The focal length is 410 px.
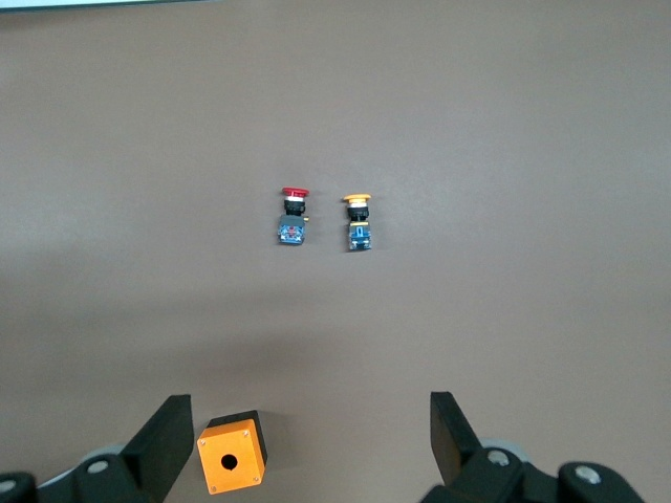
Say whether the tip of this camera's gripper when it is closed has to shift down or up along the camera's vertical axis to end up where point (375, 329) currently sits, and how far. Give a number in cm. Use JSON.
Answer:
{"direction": "down", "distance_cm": 5.3}

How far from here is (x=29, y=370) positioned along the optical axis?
59.0cm

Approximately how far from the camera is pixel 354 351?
599 mm

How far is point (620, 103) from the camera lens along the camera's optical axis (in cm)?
58.7

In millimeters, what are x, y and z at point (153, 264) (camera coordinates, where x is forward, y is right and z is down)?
(587, -268, 17)

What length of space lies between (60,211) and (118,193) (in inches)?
3.51

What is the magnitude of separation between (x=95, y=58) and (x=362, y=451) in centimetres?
69.0

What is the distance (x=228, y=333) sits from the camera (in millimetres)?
594

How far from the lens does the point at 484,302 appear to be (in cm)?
59.9

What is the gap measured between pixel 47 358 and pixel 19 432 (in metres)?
0.117

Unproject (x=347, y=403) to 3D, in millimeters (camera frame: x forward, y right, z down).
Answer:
(602, 14, 224)

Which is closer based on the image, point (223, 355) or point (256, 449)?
point (256, 449)

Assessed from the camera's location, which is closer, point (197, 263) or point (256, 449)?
point (256, 449)

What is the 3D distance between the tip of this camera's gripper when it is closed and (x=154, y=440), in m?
0.063

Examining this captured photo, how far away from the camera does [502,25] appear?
0.579 metres

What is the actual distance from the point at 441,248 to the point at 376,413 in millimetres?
263

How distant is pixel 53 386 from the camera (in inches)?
23.31

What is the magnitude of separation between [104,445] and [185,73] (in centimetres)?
55.8

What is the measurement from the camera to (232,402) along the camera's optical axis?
23.57 inches

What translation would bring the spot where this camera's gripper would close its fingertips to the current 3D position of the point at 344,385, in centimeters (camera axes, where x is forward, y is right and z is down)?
(43.7, 2.0, 13.6)

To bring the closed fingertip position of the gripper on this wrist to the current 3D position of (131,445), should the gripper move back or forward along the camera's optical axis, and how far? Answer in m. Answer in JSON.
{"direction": "back", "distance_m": 0.048}

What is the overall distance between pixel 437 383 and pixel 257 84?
509 mm

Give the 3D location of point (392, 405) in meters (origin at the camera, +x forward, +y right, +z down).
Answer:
(0.604, 0.081, 0.227)

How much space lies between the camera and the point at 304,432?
1.979 ft

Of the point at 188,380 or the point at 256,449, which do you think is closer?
the point at 256,449
